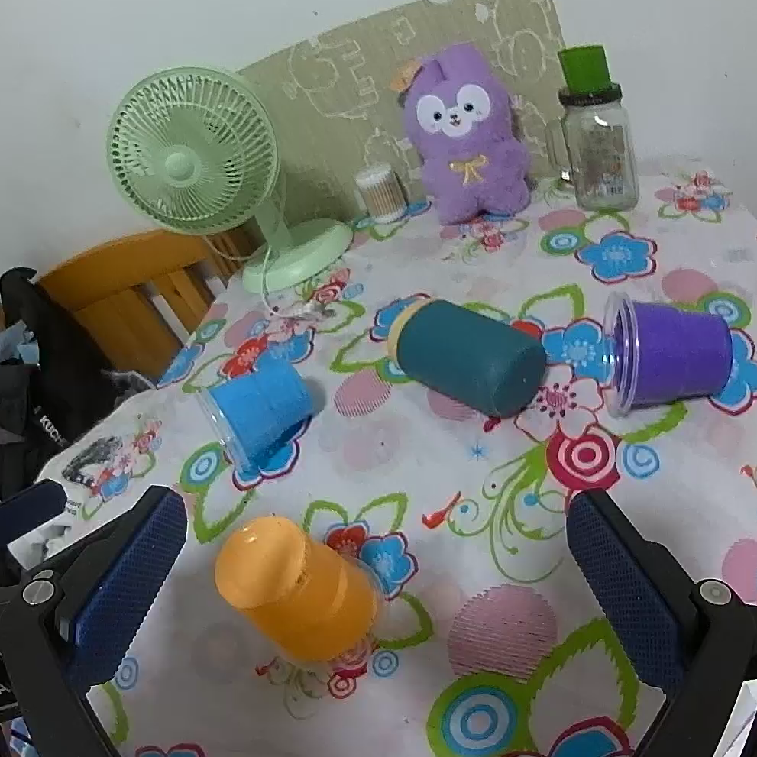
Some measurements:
Destination is the green desk fan. Moving the purple plastic cup seen at column 669, row 354 there: closer to the camera or farther from the camera?
A: farther B: closer
A: farther

Which is it in the photo: is the purple plastic cup seen at column 669, row 354 up or down from the orange cup seen at column 300, row 592?
A: up B: down
A: up

Would the blue plastic cup seen at column 257, row 409 have to shift to the right or to the left to be centred horizontally in the shot?
A: left B: right
B: right

